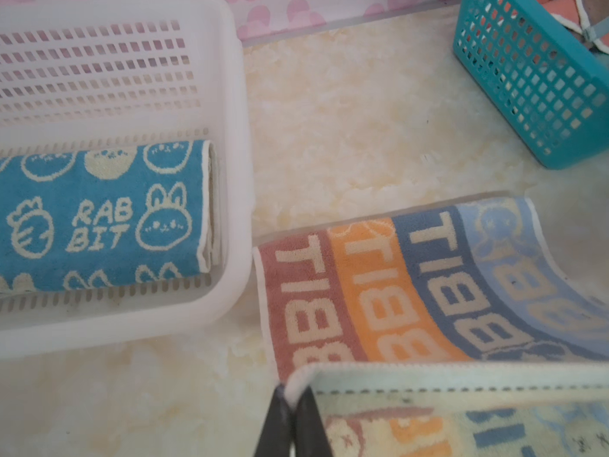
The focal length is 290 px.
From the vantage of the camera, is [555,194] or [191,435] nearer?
[191,435]

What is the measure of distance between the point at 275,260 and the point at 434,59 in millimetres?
321

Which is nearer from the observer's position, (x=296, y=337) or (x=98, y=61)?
(x=296, y=337)

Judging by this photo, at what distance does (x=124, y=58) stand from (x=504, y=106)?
39.5 centimetres

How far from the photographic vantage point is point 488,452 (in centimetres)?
22.1

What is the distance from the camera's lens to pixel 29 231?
247 mm

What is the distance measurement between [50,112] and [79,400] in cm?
26.4

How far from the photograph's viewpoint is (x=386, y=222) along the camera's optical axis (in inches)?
11.00

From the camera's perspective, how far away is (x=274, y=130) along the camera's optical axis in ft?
1.081

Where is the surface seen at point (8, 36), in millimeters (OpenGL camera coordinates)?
(-256, 155, -242)

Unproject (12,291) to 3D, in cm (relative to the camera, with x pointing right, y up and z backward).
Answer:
(-23.8, -4.8, -22.4)

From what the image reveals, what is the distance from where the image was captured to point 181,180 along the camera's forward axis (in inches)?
10.59

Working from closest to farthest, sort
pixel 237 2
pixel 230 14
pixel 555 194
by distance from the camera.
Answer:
pixel 230 14 → pixel 555 194 → pixel 237 2

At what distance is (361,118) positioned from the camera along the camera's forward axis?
0.340m

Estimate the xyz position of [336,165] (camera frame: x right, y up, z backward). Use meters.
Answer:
(0.033, 0.063, -0.315)

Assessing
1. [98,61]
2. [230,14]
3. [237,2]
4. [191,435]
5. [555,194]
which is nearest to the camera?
[191,435]

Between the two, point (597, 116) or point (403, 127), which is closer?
point (597, 116)

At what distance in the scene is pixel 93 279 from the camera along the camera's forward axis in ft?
0.750

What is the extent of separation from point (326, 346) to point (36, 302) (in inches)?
9.91

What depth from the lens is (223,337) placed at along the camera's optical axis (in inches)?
9.57

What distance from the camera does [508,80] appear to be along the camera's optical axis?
0.314 meters

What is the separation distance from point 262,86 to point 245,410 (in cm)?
32.1

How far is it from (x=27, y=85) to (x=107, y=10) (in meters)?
0.113
